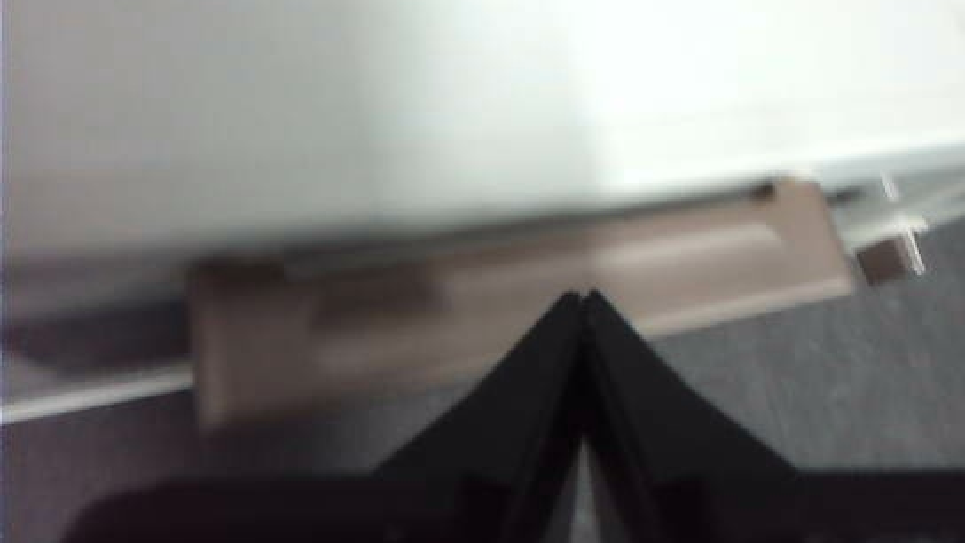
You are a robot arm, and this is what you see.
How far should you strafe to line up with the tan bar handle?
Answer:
Left: 0.014m
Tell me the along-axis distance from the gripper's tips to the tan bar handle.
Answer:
0.033m
